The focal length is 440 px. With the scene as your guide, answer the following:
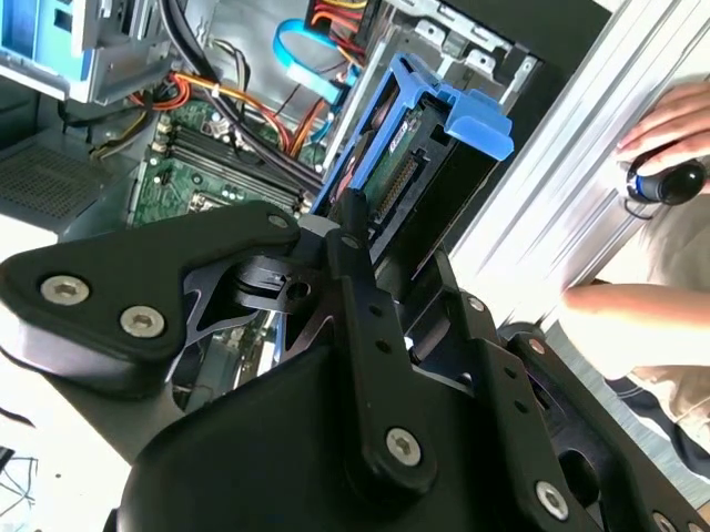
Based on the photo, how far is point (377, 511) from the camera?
6.2cm

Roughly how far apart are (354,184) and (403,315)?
0.166ft

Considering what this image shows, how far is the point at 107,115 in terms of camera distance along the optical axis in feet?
1.333

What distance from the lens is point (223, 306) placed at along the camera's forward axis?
4.18 inches

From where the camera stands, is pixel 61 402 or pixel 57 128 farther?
pixel 57 128

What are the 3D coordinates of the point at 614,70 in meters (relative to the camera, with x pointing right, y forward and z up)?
(0.245, 0.408, 0.182)

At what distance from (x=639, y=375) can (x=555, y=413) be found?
459 mm

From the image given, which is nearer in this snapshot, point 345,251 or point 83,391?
point 83,391

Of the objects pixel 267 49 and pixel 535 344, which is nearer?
pixel 535 344

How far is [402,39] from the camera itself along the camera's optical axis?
0.849 feet

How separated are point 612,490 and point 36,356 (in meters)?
0.106

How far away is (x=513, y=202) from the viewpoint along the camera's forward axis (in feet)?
1.566

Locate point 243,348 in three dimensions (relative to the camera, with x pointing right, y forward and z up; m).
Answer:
(-0.129, 0.512, -0.099)

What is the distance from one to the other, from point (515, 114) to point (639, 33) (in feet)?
0.796

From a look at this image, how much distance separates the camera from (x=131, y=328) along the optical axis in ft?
0.218

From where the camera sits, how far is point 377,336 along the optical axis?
0.085 metres

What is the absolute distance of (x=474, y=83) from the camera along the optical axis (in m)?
0.375
